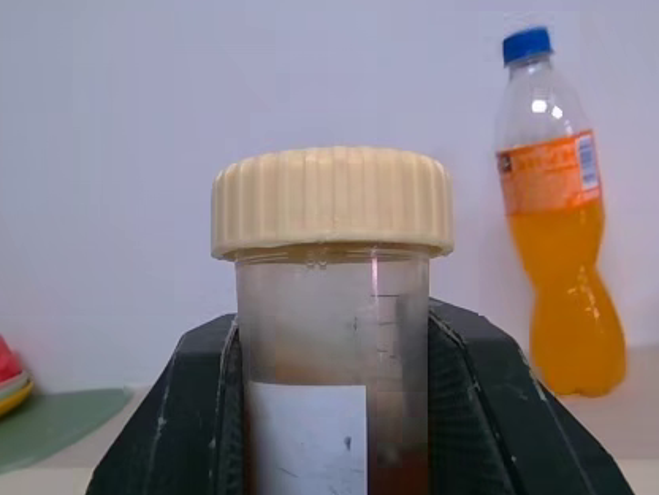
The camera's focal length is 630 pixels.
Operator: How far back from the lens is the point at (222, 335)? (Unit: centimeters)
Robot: 8.4 cm
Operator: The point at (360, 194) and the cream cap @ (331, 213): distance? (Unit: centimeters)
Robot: 0.4 cm
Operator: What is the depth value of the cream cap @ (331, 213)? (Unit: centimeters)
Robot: 7.6 cm
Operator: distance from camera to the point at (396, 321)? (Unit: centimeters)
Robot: 8.0 cm
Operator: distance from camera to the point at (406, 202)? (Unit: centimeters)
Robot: 7.9 cm
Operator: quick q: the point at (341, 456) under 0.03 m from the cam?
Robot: No
